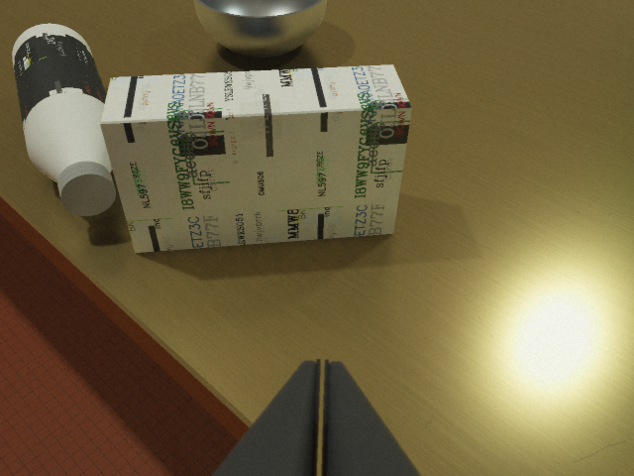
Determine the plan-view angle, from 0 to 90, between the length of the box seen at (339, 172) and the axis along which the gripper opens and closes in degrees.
9
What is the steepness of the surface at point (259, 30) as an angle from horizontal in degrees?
84
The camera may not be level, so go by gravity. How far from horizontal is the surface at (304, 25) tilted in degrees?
81
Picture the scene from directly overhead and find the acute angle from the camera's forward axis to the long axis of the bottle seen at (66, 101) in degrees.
25
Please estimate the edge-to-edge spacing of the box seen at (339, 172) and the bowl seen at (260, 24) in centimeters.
15.6
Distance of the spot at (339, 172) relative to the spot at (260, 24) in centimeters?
20.2
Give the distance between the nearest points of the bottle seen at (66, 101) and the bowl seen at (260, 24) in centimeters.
9.2
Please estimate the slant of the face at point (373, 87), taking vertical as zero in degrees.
90
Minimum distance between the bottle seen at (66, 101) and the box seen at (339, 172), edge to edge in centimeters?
0.8
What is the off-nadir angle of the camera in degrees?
46
